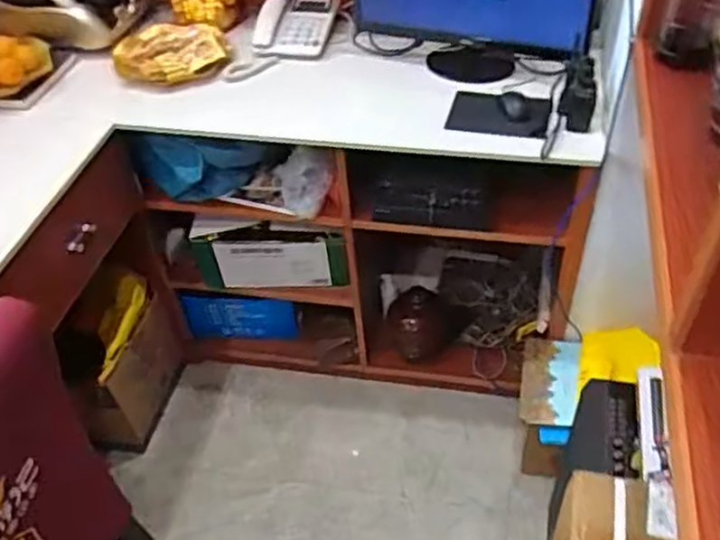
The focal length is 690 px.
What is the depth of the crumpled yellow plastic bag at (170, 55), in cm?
151.3
